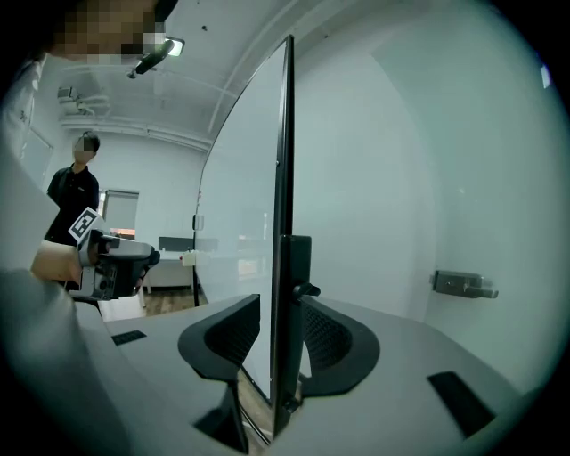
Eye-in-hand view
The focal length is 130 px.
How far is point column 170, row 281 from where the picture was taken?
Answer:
207.8 cm
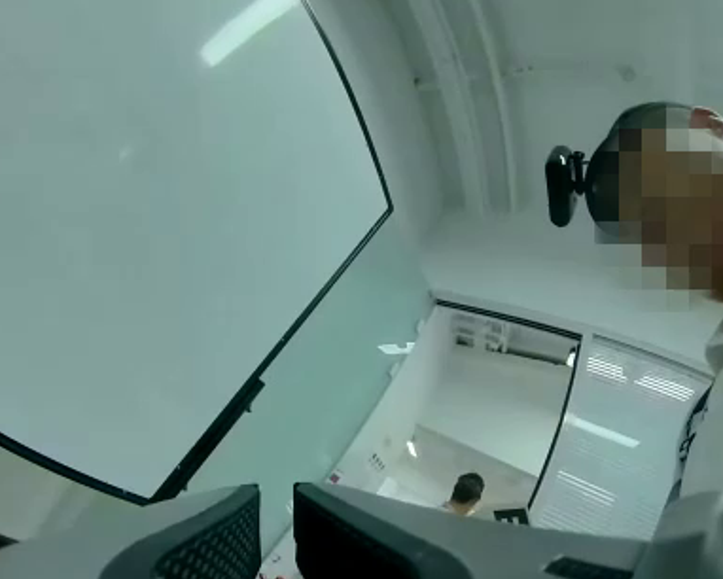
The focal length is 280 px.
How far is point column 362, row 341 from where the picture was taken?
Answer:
141.4 cm
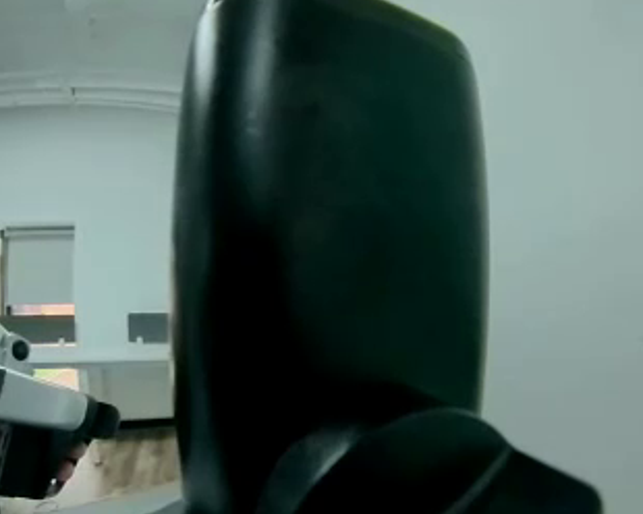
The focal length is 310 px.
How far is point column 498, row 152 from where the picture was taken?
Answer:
55.7 cm
